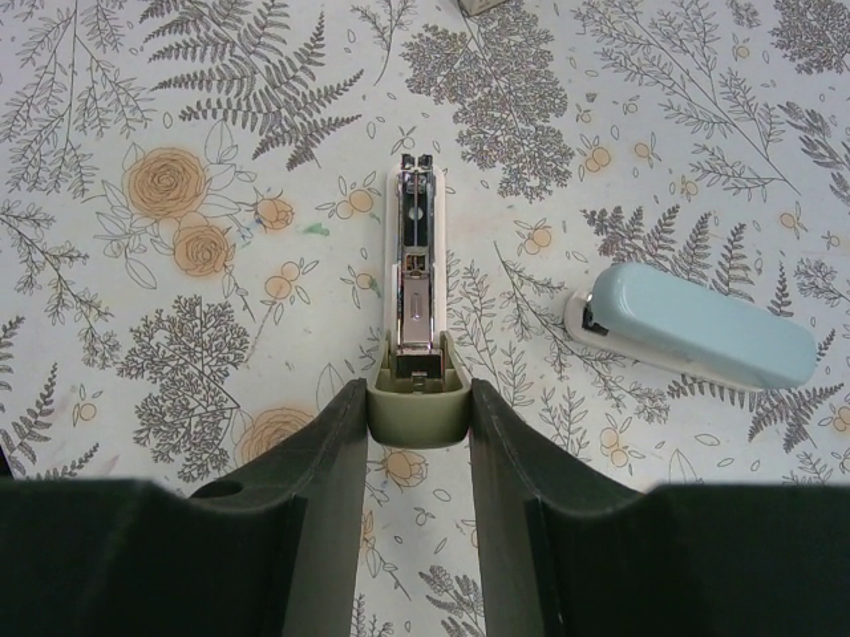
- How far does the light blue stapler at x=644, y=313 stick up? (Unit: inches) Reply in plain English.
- In this pose, the height of the light blue stapler at x=644, y=313 is 2.0 inches.
